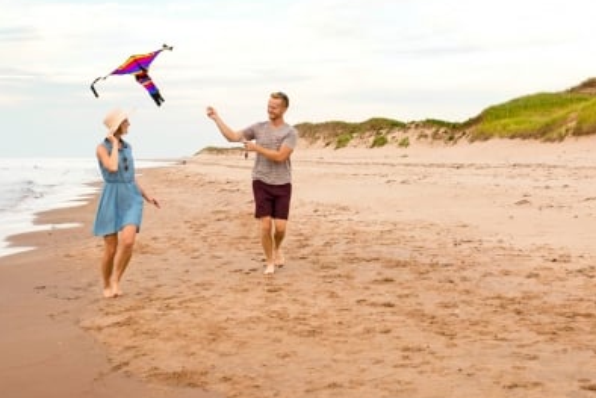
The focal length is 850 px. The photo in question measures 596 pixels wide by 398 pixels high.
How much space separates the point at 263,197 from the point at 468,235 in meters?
3.38

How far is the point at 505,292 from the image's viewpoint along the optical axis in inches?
314

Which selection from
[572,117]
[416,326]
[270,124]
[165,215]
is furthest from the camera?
[572,117]

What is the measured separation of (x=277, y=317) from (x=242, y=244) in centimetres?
520

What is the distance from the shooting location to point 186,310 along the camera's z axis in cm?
776

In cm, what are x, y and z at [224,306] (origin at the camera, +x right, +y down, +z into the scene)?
(-68, 100, 788)

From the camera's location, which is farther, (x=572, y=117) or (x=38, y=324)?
(x=572, y=117)

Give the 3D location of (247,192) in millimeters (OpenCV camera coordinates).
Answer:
(-1411, -168, 23538)

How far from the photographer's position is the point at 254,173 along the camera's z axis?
9.85 meters

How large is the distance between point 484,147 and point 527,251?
26.4m

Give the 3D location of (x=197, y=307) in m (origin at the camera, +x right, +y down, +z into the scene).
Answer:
(-0.94, 1.01, 7.87)

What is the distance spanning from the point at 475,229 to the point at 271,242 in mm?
3833

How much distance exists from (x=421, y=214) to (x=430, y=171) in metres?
10.8

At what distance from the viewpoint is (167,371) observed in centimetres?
589

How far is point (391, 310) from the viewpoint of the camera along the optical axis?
7.37 metres

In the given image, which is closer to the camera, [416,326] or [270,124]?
[416,326]

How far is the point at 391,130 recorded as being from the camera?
1934 inches

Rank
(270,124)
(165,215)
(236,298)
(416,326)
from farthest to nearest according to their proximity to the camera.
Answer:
(165,215), (270,124), (236,298), (416,326)

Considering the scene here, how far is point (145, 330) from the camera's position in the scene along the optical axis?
715 cm

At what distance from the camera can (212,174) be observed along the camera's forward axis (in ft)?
124

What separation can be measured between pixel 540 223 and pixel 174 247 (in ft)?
17.3

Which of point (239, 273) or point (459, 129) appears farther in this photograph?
point (459, 129)

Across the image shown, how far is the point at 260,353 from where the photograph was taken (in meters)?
6.19
